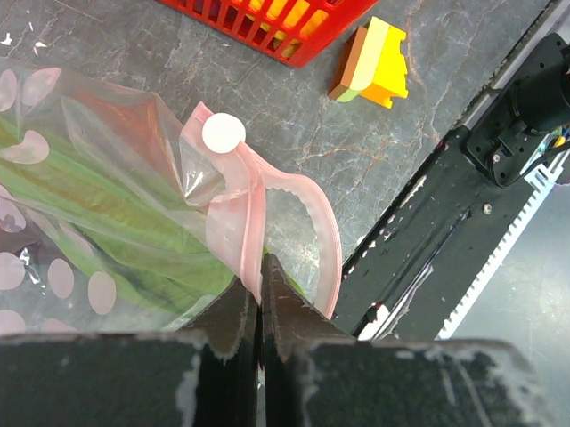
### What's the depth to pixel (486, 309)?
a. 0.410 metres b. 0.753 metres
a. 0.410 metres

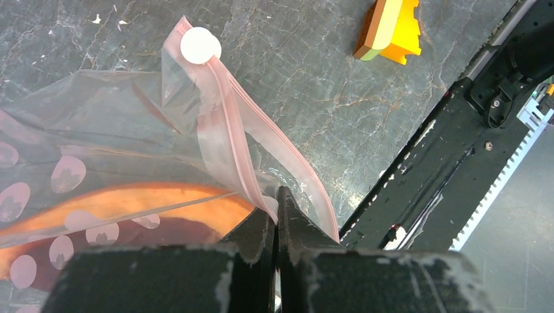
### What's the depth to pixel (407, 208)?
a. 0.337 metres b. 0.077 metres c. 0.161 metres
a. 0.337 metres

